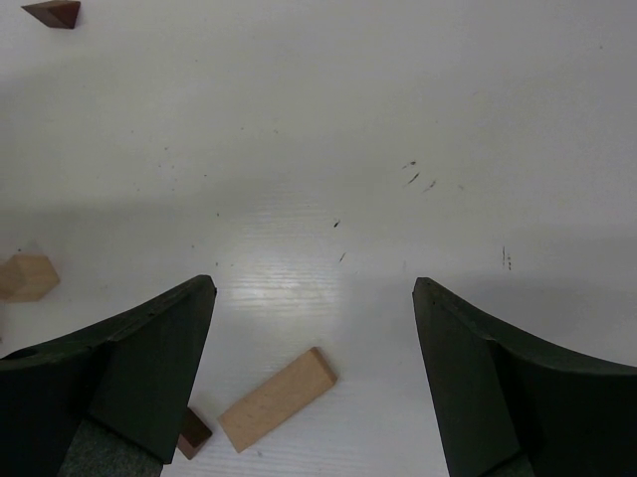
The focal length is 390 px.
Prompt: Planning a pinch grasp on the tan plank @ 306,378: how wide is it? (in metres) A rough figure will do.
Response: 0.03 metres.

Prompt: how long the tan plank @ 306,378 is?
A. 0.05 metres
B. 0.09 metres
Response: B. 0.09 metres

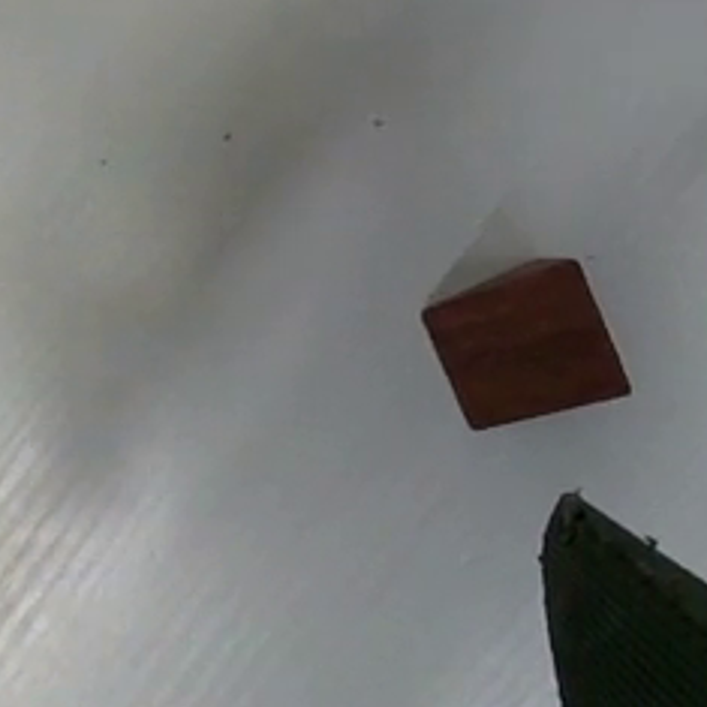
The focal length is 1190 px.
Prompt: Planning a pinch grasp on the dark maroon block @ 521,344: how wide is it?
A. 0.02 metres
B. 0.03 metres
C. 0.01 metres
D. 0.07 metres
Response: B. 0.03 metres

